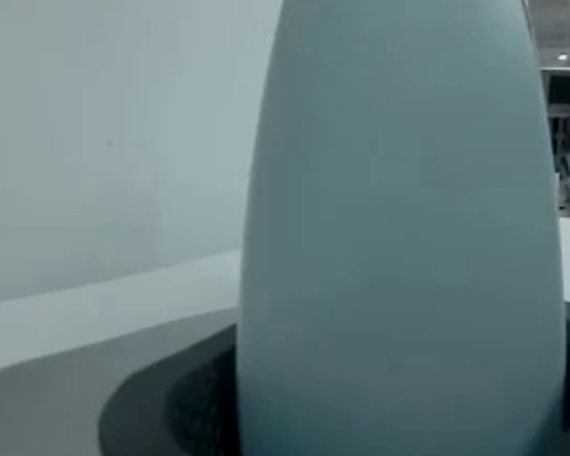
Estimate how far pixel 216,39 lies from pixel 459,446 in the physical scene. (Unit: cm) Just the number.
68.7

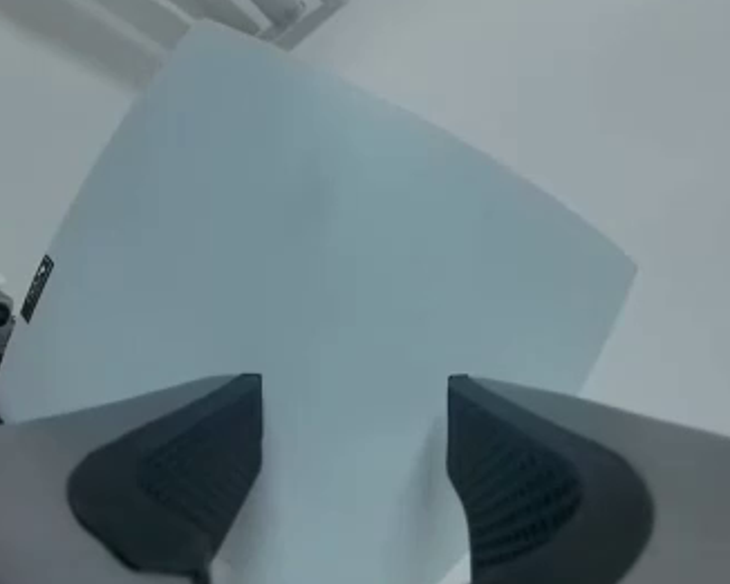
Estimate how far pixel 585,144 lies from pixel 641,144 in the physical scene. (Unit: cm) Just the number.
9.7

